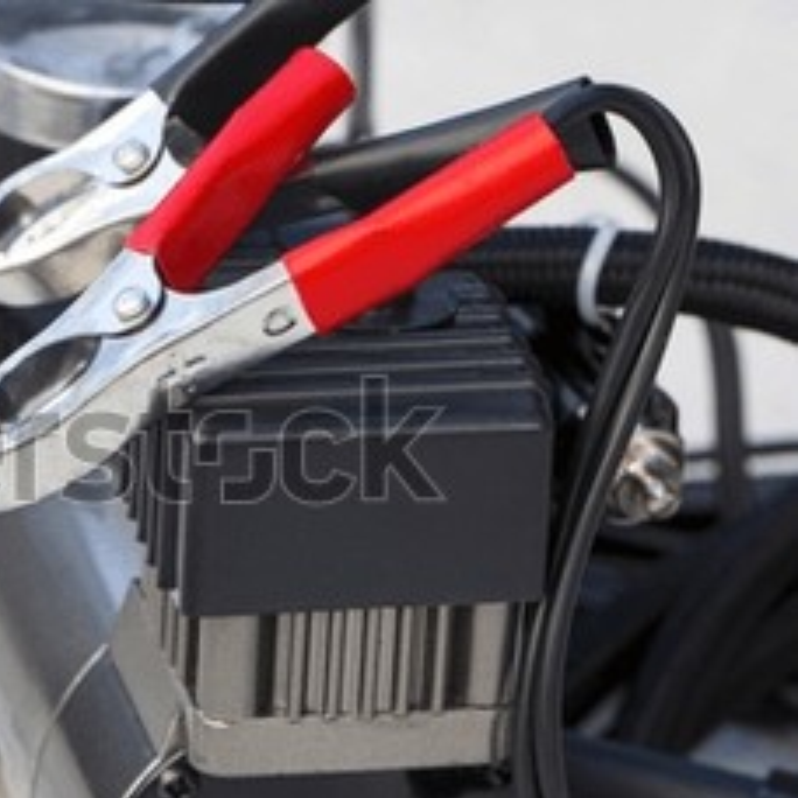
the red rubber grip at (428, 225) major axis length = 0.041 metres.
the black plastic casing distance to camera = 0.633 metres.
